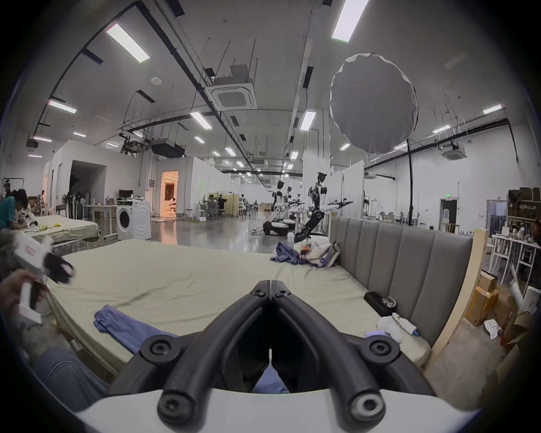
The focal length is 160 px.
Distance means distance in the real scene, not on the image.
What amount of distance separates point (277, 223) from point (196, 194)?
15.176 ft

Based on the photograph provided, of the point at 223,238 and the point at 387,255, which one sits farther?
the point at 223,238

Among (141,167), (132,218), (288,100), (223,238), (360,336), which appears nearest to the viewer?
(360,336)

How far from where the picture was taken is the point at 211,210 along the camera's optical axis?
7059 mm

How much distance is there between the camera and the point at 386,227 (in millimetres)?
610

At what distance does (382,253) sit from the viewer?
2.017 feet

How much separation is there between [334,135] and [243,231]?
6.159 meters

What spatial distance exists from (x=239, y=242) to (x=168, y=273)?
116.75 inches

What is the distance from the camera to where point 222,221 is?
22.582ft

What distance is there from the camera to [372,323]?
42.3cm

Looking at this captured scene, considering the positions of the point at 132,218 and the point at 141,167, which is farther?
the point at 141,167

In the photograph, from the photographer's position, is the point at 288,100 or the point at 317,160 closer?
the point at 288,100

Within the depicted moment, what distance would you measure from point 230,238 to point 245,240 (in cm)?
48.1

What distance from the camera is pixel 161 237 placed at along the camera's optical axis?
3.372 m

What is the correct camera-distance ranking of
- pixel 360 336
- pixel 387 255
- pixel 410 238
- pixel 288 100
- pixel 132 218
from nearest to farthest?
pixel 360 336 < pixel 410 238 < pixel 387 255 < pixel 132 218 < pixel 288 100

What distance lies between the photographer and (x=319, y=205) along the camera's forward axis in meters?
2.749

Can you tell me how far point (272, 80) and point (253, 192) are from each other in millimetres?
5189

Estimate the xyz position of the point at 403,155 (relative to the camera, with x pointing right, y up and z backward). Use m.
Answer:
(6.895, 3.176, -5.999)

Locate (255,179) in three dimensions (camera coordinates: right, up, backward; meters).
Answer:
(-0.749, 1.866, -7.943)

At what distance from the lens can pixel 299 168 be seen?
7843mm

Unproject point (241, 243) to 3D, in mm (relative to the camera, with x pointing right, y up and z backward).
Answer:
(-660, -611, -3587)

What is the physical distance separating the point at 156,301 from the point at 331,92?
189.4 centimetres

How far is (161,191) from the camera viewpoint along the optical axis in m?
6.765
